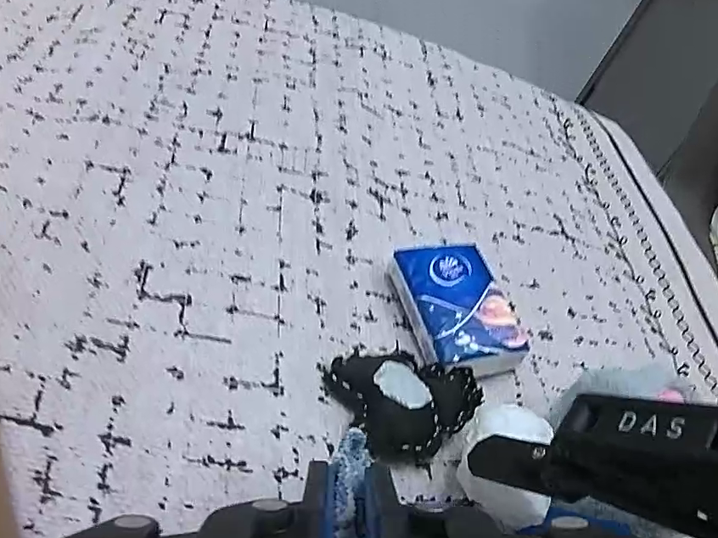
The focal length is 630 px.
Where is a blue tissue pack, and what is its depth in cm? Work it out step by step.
Pixel: (457, 307)
Edge pixels: (420, 246), (494, 374)
Span in the image = √((494 − 420)² + (374 − 246)²) = 148 px
True span ≈ 7.7 cm
Depth = focal length × true span / span in the image = 630 × 7.7 / 148 = 32.8 cm
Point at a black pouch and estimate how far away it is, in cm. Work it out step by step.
Pixel: (402, 397)
Edge pixels: (379, 354), (443, 443)
Span in the image = √((443 − 379)² + (443 − 354)²) = 110 px
True span ≈ 4.9 cm
Depth = focal length × true span / span in the image = 630 × 4.9 / 110 = 28.1 cm
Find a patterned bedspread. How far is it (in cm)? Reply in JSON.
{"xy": [188, 142], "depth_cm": 34.9}
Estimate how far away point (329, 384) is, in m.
0.27
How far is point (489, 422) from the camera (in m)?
0.26
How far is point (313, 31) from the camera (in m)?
0.50
